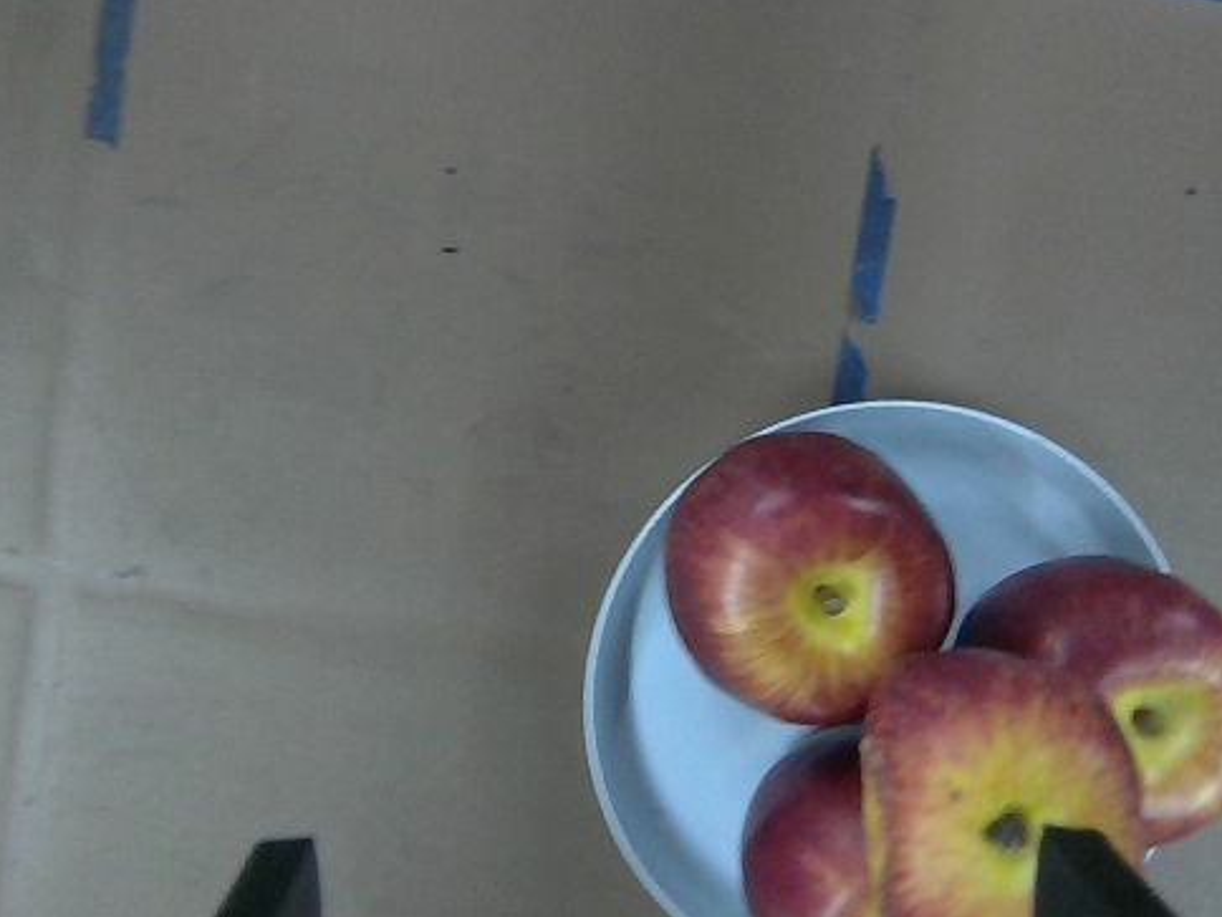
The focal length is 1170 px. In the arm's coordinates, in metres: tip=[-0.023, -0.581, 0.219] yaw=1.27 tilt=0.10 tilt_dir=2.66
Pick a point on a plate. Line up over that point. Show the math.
Plate: at (682, 754)
Spot straight below the gripper: (618, 630)
Offset right in the picture: about 0.019 m
Offset up in the picture: about -0.039 m
Picture right, in the arm's axes = (cos(yaw), sin(yaw)) = (cos(1.27), sin(1.27)) = (0.296, 0.955)
Picture up, in the arm's axes = (-sin(yaw), cos(yaw)) = (-0.955, 0.296)
Move = offset right * picture right + offset up * picture up = 0.019 * (0.296, 0.955) + (-0.039) * (-0.955, 0.296) = (0.043, 0.007) m
New position = tip + move = (-0.023, -0.581) + (0.043, 0.007) = (0.020, -0.574) m
Length of the move = sqrt(0.043^2 + 0.007^2) = 0.044 m
Lined up before the move (within 0.02 m)? 0.044 >= 0.02, so no
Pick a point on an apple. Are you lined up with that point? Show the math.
Apple: at (806, 562)
Spot straight below the gripper: (618, 630)
Offset right in the picture: about 0.045 m
Offset up in the picture: about 0.027 m
Picture right, in the arm's axes = (cos(yaw), sin(yaw)) = (cos(1.27), sin(1.27)) = (0.296, 0.955)
Picture up, in the arm's axes = (-sin(yaw), cos(yaw)) = (-0.955, 0.296)
Move = offset right * picture right + offset up * picture up = 0.045 * (0.296, 0.955) + 0.027 * (-0.955, 0.296) = (-0.012, 0.051) m
New position = tip + move = (-0.023, -0.581) + (-0.012, 0.051) = (-0.035, -0.530) m
Length of the move = sqrt((-0.012)^2 + 0.051^2) = 0.052 m
Lined up (within 0.02 m)? 0.052 >= 0.02, so no
